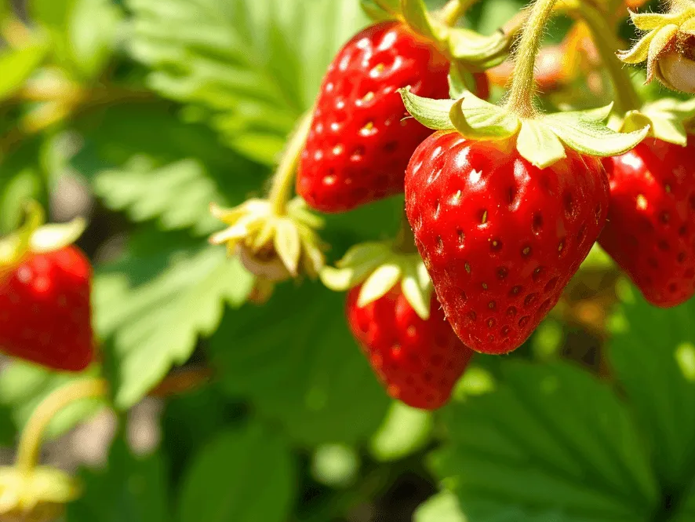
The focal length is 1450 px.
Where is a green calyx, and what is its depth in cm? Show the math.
Location: (525, 131)
Endpoints: (407, 110), (636, 144)
Size in pixels = √((636 − 407)² + (144 − 110)²) = 232 px
True size ≈ 3.0 cm
Distance from the camera = focal length × true size / size in pixels = 1450 × 3.0 / 232 = 18.8 cm
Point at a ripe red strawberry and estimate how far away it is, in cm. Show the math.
Location: (501, 232)
Endpoints: (490, 143), (512, 348)
Size in pixels = √((512 − 490)² + (348 − 143)²) = 206 px
True size ≈ 2.7 cm
Distance from the camera = focal length × true size / size in pixels = 1450 × 2.7 / 206 = 19.0 cm
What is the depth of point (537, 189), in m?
0.18
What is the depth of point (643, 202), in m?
0.20
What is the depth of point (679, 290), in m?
0.21
